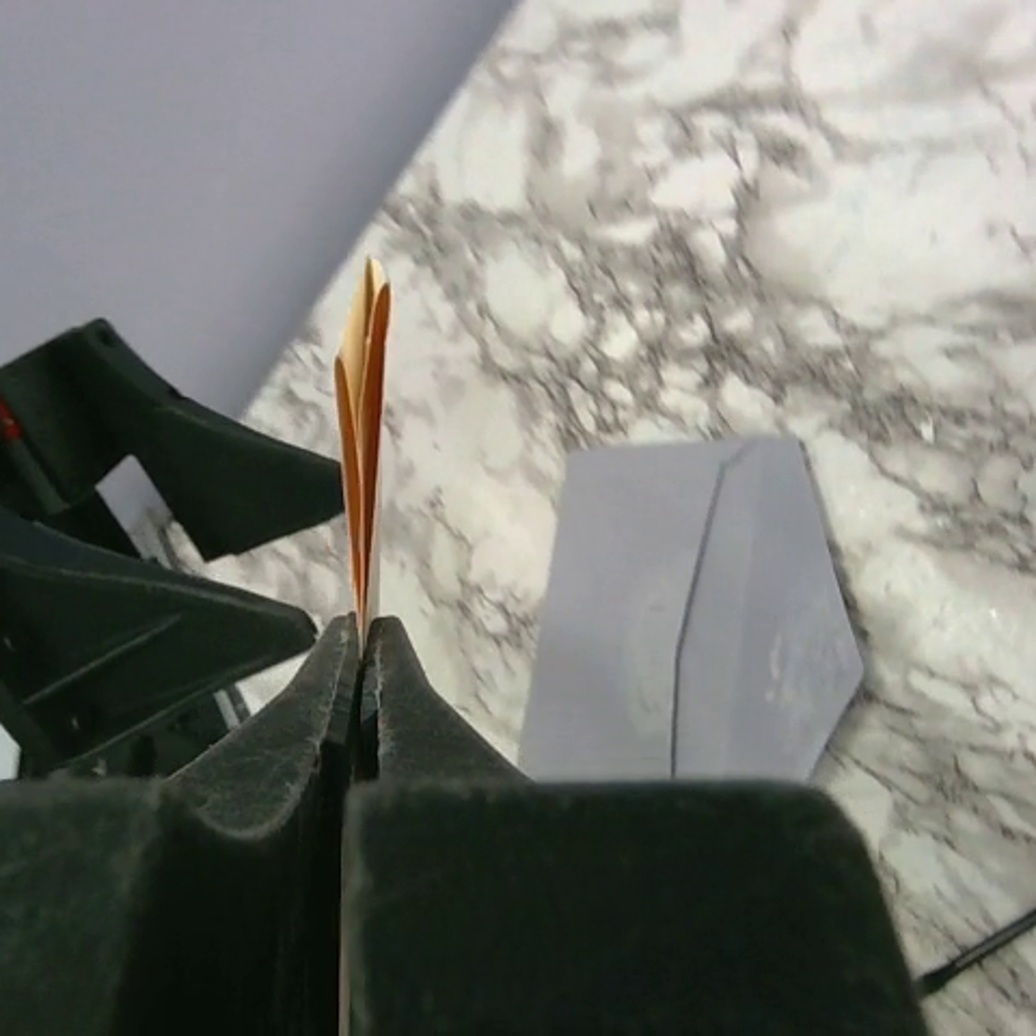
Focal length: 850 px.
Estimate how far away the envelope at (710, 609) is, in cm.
43.1
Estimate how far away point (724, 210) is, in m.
0.463
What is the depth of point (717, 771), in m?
0.376
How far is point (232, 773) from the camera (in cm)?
8.0
